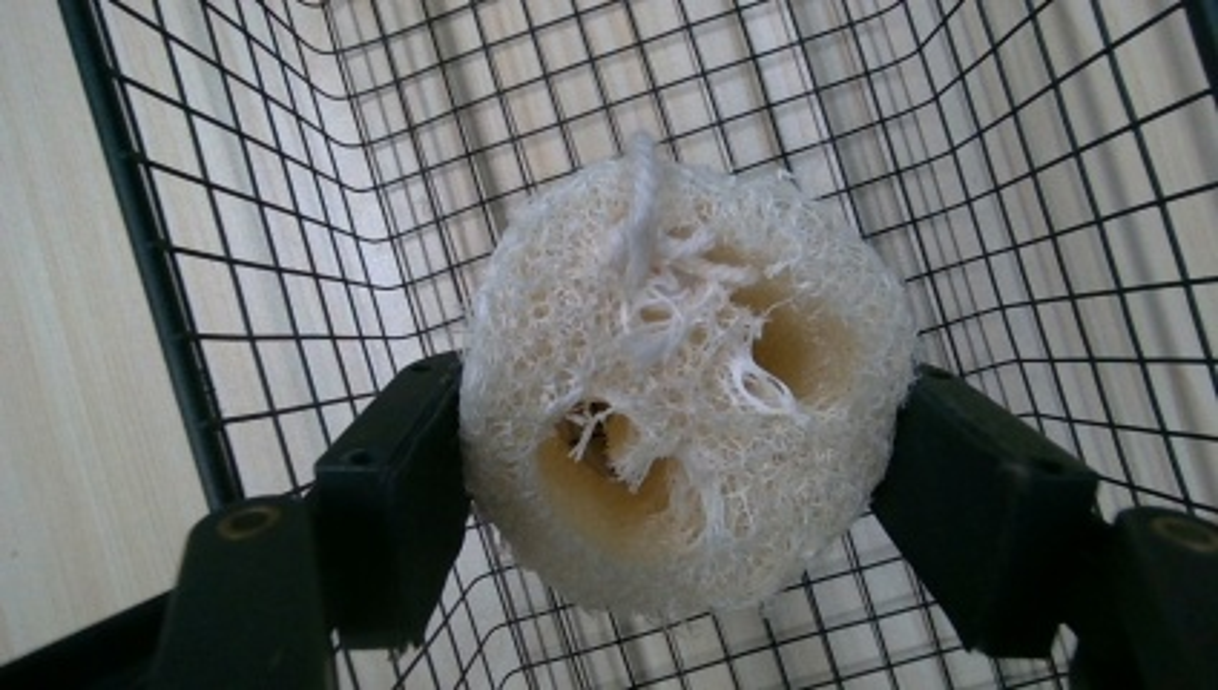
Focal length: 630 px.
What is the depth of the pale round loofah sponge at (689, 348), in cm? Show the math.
Physical size ≈ 5.1 cm
Opposite edges: (624, 612), (732, 179)
Size in pixels = √((732 − 624)² + (612 − 179)²) = 446 px
Distance from the camera = focal length × physical size / size in pixels = 630 × 5.1 / 446 = 7.2 cm
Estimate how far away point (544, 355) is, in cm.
6.6
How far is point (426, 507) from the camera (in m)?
0.072
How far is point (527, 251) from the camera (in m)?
0.066
